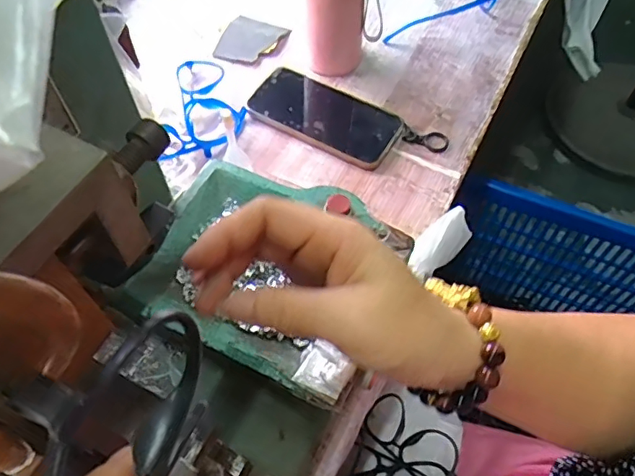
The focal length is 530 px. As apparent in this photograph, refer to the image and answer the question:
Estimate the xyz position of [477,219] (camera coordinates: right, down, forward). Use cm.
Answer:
(31.5, -3.6, 105.0)

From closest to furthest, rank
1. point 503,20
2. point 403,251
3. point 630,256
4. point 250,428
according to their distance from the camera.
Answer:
point 250,428, point 403,251, point 503,20, point 630,256

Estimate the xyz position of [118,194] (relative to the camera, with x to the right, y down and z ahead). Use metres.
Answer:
(-0.056, -0.012, 0.150)

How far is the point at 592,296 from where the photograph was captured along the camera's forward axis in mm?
1090

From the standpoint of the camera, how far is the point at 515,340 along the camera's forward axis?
279 millimetres

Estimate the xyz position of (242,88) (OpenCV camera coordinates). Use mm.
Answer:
(-82, -165, 587)

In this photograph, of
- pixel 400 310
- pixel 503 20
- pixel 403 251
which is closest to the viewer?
pixel 400 310

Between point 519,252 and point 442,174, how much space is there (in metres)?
0.614

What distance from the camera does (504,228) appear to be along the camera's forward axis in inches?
40.57

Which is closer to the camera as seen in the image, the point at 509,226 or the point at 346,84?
the point at 346,84

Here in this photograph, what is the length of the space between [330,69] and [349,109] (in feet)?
0.186

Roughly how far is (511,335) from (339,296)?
10.2 centimetres

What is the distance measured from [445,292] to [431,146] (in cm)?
30.4

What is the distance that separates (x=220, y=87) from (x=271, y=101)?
60 mm

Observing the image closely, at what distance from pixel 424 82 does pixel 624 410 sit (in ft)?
1.373

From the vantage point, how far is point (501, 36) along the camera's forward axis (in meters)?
0.654

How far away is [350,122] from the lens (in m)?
0.573

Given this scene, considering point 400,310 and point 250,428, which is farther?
point 250,428

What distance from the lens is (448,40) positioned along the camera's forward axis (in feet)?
2.129

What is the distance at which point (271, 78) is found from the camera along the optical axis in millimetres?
595

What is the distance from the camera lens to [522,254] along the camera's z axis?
1085 mm

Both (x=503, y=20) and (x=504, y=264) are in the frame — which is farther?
(x=504, y=264)

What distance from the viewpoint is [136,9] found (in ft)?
2.249
